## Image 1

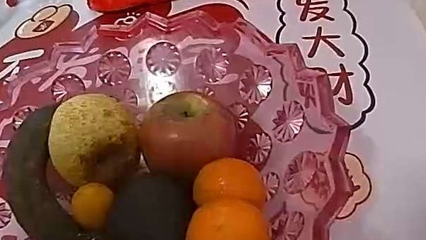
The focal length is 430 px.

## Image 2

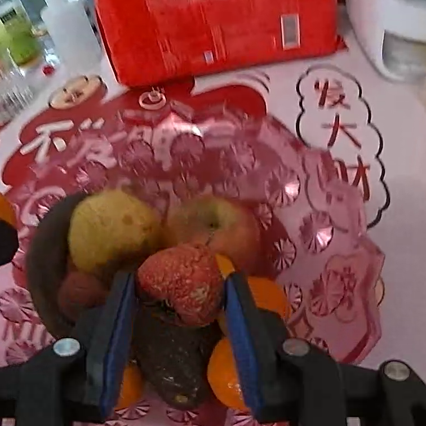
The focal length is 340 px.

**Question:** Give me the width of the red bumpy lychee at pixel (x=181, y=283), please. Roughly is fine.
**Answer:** 3 centimeters

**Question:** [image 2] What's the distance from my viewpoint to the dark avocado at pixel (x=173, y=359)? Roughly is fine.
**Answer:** 18 centimeters

